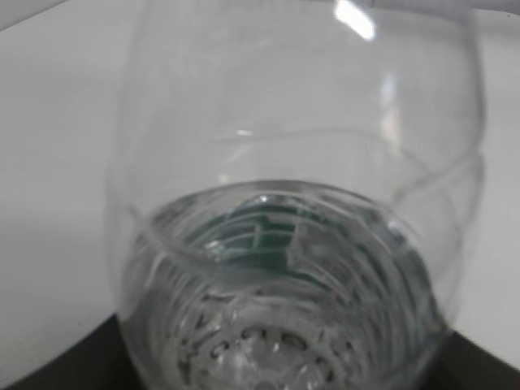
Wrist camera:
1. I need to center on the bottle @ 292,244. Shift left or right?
Right.
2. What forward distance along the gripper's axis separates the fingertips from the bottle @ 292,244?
5.8 centimeters.
